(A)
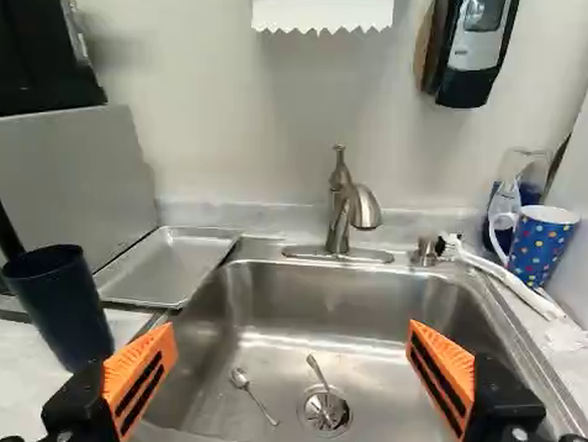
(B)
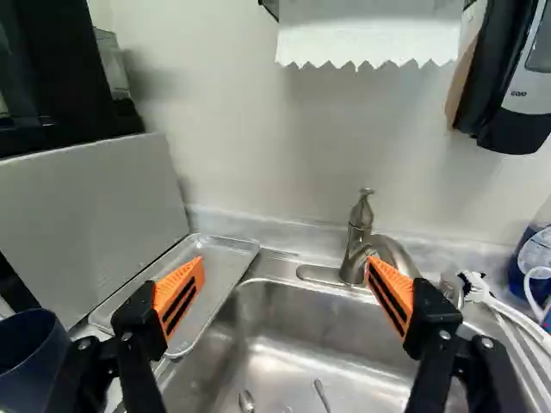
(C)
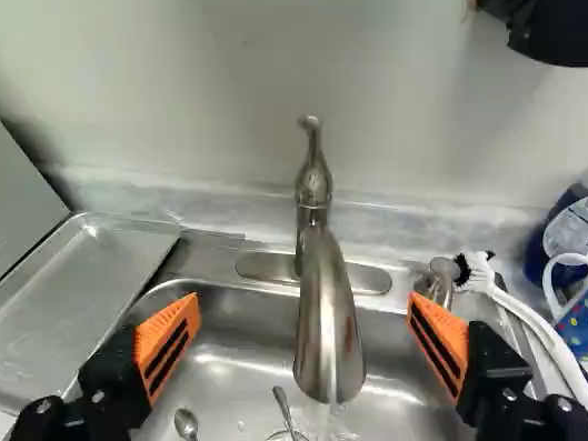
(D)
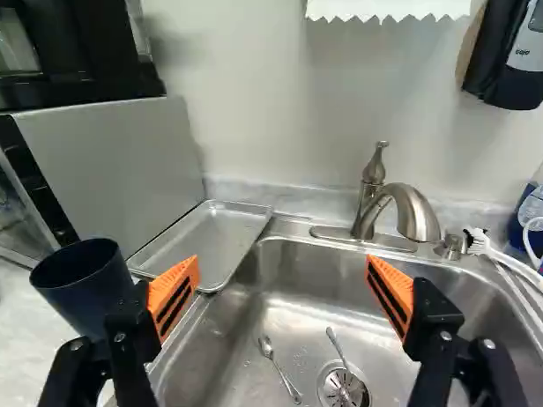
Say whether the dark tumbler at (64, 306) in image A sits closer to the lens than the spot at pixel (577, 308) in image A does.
yes
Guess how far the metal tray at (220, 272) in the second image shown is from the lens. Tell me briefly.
Close to 0.523 m.
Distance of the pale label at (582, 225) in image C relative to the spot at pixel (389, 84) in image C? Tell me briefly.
Best guess: 0.297 m.
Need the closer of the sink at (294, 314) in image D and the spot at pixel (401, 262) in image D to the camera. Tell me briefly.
The spot at pixel (401, 262) in image D, I think.
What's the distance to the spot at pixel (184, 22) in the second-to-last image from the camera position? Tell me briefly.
Depth: 0.337 m.
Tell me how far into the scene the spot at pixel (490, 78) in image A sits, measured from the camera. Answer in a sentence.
The depth is 0.554 m.
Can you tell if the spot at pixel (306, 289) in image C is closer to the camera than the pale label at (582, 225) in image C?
yes
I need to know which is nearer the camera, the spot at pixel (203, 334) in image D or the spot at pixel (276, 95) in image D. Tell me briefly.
The spot at pixel (203, 334) in image D.
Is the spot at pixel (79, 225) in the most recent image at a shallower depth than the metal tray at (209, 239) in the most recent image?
yes
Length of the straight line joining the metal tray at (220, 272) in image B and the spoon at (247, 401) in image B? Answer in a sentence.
It comes to 0.288 m.
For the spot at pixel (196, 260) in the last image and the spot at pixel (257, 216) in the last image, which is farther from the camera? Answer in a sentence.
The farther one is the spot at pixel (257, 216) in the last image.
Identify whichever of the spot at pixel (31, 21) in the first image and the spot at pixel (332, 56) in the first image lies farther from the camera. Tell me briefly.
Farther: the spot at pixel (332, 56) in the first image
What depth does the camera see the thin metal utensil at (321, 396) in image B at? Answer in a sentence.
I'd estimate 0.467 m.
